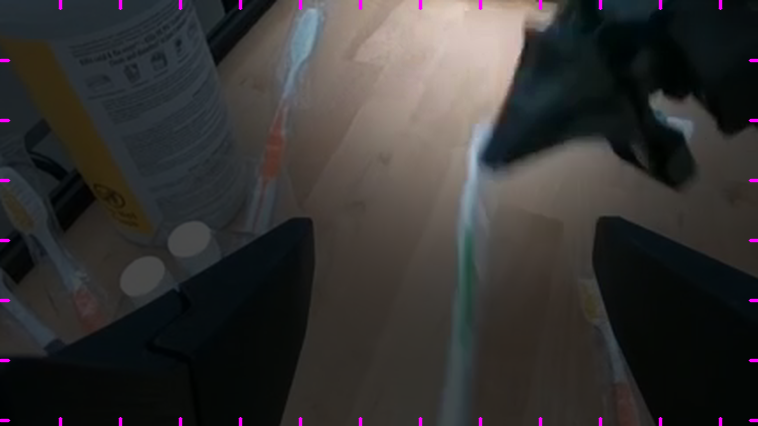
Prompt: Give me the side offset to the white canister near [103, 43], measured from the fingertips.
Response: 16.1 cm to the left

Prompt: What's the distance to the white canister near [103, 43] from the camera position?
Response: around 28.9 cm

